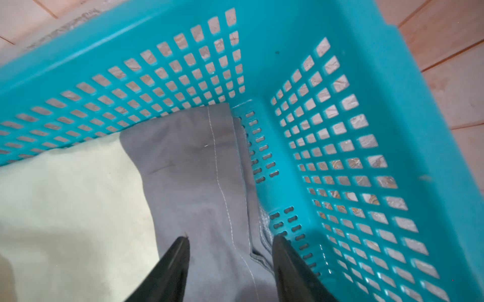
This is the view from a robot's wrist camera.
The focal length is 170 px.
Q: What is the depth gap between the gripper fingertips and the basket at pixel (367, 130), along the approach direction only in centimetres? Use a full sentence.
A: In the gripper's forward direction, the gap from the tips to the basket at pixel (367, 130) measures 1.9 centimeters.
Q: what sideways move puts the gripper in line with the basket at pixel (367, 130) in centimetres? Use a full sentence.
A: Relative to the jaws, the side-to-side position of the basket at pixel (367, 130) is 6.6 centimeters to the right.
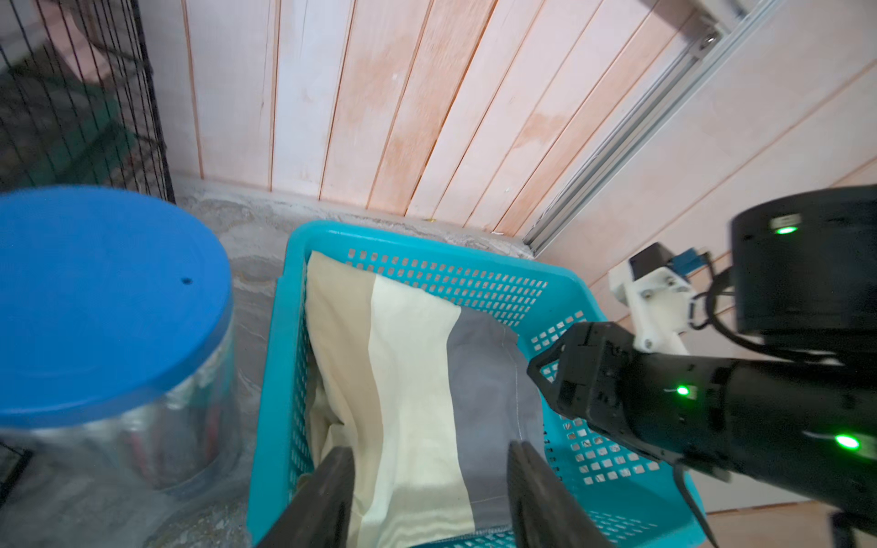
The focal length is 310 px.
Q: What is the depth gap between the gripper fingertips and the blue lid at pixel (105, 293), along the approach direction only in centimetres? Use a full sentence.
A: In the gripper's forward direction, the gap from the tips to the blue lid at pixel (105, 293) measures 1.4 centimeters.
Q: what sideways move puts the gripper in line with the blue lid at pixel (105, 293) in centimetres? Use a full sentence.
A: Relative to the jaws, the side-to-side position of the blue lid at pixel (105, 293) is 9.3 centimeters to the left.
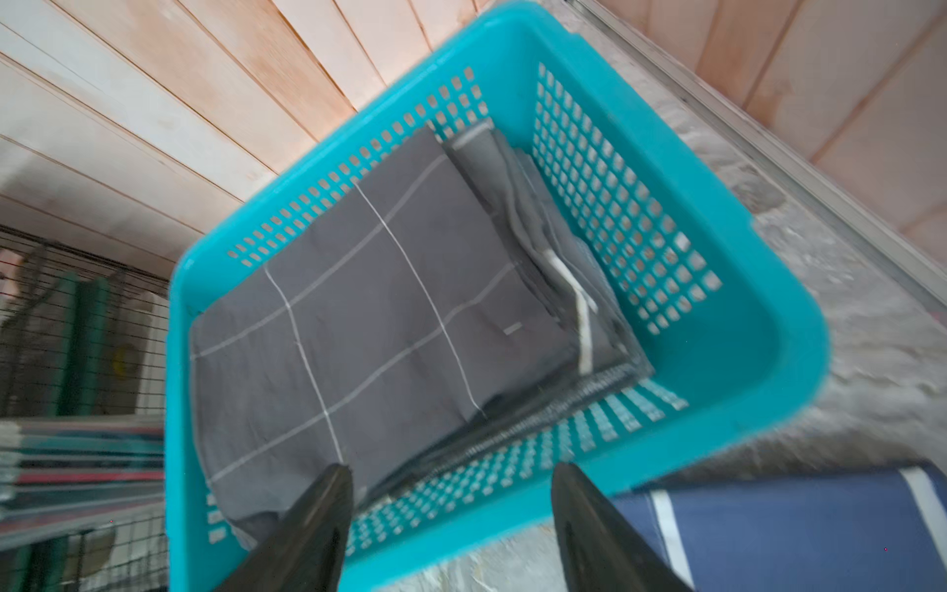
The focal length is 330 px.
Q: What is the depth gap between the gripper fingertips and the folded pillowcase at pixel (358, 317), along the approach direction only in centimetres? Use a full sentence.
A: In the gripper's forward direction, the gap from the tips to the folded pillowcase at pixel (358, 317) measures 14.6 centimeters.
Q: what sideways move puts the gripper in line with the folded pillowcase at pixel (358, 317) in centimetres? Use a full sentence.
A: Relative to the jaws, the side-to-side position of the folded pillowcase at pixel (358, 317) is 7.5 centimeters to the left.
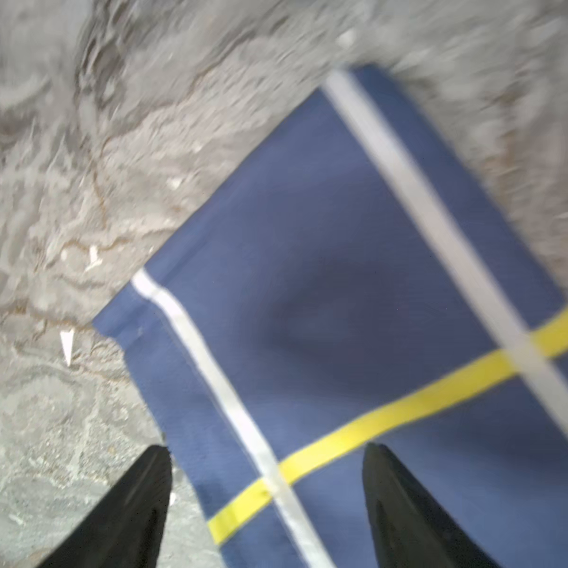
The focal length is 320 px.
Q: What is the depth gap between the gripper fingertips and the folded pillowcase at pixel (374, 295), along the approach direction only in centimetres? Use a full sentence.
A: In the gripper's forward direction, the gap from the tips to the folded pillowcase at pixel (374, 295) measures 5.5 centimeters.
Q: what sideways move puts the gripper in line with the folded pillowcase at pixel (374, 295) in centimetres? Use a full sentence.
A: Relative to the jaws, the side-to-side position of the folded pillowcase at pixel (374, 295) is 4.1 centimeters to the right.
